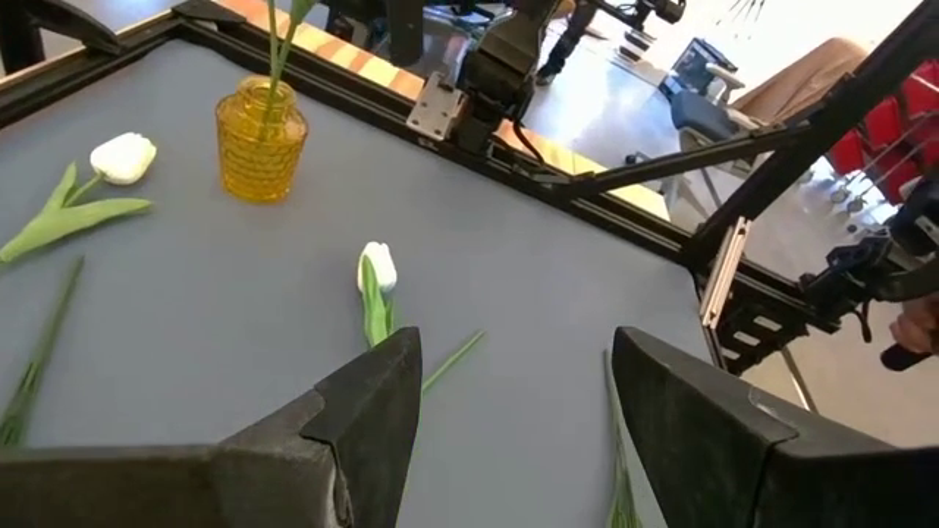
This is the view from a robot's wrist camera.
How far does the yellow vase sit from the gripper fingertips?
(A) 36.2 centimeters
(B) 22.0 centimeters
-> A
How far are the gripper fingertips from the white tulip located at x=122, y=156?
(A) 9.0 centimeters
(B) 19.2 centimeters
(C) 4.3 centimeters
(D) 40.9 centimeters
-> D
